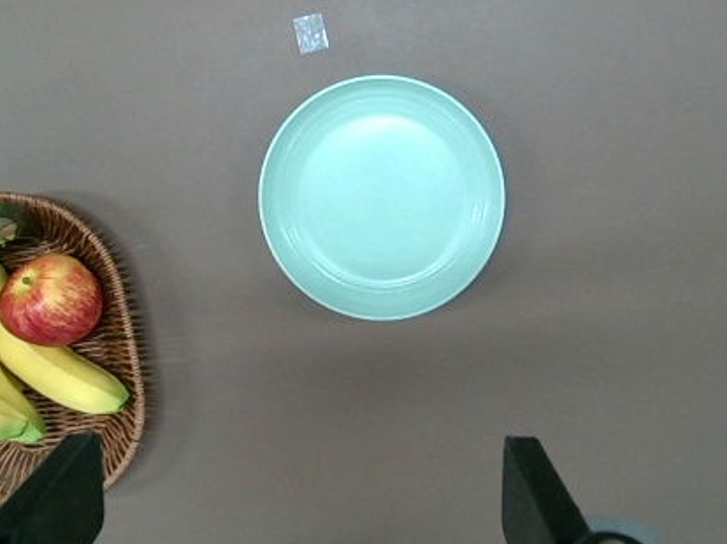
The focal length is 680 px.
the pale mint-green plate near [383, 193] from fingertips, gripper axes: Right: 4cm, up: 3cm, forward: 40cm
Fingers up or down in cam image for the small pale scrap near [309, 27]: Up
fingertip plane to the small pale scrap near [309, 27]: 41cm
